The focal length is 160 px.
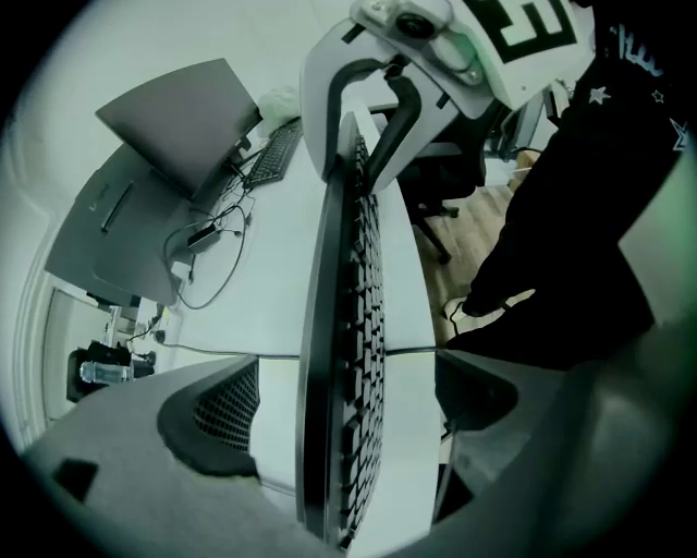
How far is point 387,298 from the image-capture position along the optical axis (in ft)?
0.684

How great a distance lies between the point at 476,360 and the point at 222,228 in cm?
56.9

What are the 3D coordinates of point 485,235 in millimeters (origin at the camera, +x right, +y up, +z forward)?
(963, 279, 950)

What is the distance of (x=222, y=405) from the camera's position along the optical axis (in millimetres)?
63

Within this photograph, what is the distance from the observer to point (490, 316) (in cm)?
75.8

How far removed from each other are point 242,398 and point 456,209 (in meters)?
1.361

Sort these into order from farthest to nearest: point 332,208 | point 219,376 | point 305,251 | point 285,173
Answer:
1. point 285,173
2. point 305,251
3. point 332,208
4. point 219,376

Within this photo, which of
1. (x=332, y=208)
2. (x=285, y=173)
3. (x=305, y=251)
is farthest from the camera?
(x=285, y=173)

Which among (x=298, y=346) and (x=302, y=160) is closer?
(x=298, y=346)

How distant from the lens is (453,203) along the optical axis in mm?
1097

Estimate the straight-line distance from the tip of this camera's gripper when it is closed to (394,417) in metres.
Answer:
0.128

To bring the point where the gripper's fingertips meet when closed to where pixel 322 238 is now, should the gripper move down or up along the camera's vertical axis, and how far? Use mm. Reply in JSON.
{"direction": "up", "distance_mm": 78}

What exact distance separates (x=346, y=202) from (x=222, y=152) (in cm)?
58.6

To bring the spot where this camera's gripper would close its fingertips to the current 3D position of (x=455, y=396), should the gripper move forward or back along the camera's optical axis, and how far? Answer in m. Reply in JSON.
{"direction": "back", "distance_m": 0.031}

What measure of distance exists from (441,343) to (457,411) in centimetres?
92.5

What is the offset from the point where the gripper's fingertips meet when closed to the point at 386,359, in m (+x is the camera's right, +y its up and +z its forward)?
(0.036, -0.046, 0.070)

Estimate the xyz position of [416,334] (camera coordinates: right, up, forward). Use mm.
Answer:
(81, -71, 183)

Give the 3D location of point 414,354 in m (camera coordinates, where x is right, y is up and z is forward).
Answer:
(0.077, -0.093, 0.174)

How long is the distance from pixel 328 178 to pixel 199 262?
0.473 meters

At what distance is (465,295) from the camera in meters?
0.863

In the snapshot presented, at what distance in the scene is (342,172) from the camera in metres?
0.111

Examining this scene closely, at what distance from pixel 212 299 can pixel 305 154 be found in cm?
47.4

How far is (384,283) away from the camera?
217mm

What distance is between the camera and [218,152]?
357 millimetres

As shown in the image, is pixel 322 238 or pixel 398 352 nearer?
pixel 322 238

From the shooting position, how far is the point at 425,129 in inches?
3.34

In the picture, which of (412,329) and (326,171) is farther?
(412,329)
